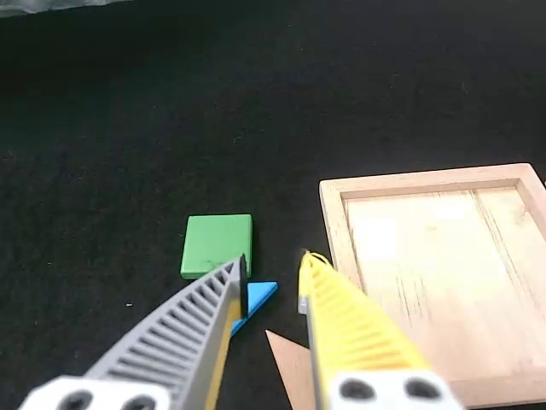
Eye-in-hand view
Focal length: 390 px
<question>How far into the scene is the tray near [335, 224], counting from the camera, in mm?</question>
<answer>Around 206 mm.</answer>
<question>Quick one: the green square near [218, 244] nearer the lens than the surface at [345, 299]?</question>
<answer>No.</answer>
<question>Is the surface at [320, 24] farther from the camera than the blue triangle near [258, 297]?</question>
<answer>Yes.</answer>
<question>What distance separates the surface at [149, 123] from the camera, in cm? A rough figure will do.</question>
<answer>Around 27 cm.</answer>
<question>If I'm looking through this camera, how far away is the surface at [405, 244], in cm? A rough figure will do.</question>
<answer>Looks like 20 cm.</answer>
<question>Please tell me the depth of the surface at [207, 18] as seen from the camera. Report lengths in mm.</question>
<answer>It's roughly 341 mm from the lens.</answer>
